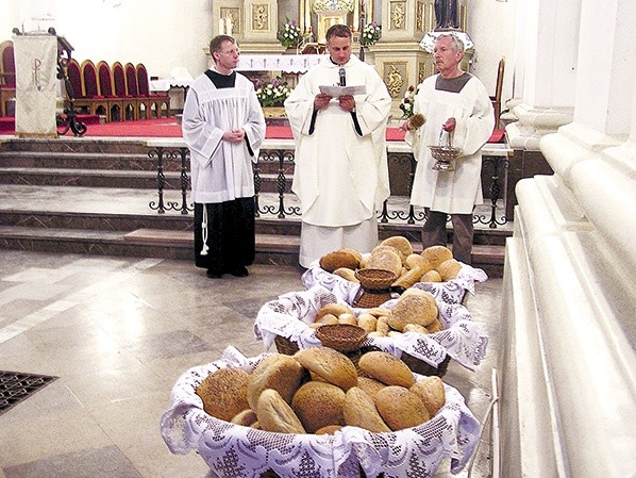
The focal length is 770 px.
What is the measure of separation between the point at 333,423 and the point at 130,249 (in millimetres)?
5695

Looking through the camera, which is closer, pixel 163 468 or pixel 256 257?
pixel 163 468

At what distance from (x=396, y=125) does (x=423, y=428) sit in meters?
10.8

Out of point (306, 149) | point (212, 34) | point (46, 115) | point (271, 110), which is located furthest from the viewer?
point (212, 34)

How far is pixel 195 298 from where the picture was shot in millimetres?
5684

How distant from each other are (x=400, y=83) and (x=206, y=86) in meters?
7.59

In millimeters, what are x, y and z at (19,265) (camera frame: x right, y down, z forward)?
(-2643, 236, 6809)

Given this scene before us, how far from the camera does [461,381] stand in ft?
12.8

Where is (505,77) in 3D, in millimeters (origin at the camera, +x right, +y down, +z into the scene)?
(3267, -2814, 13373)

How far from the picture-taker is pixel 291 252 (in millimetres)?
6758

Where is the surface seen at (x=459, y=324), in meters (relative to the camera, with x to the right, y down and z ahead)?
(0.52, 0.31, 2.83)

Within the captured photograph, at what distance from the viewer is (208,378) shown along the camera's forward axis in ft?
6.48

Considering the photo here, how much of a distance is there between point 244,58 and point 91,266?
6.02m

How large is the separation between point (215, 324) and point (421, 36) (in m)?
9.71

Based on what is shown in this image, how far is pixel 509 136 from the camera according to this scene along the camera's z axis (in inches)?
276

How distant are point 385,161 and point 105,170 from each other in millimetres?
4704

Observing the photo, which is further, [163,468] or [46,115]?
[46,115]

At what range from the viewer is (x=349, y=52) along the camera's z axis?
5765 millimetres

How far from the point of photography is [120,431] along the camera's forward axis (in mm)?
3444

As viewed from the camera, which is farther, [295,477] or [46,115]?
[46,115]

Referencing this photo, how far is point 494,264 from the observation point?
20.9ft

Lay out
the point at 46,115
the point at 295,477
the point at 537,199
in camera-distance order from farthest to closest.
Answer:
the point at 46,115 > the point at 537,199 > the point at 295,477

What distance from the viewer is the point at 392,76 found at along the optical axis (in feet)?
43.1
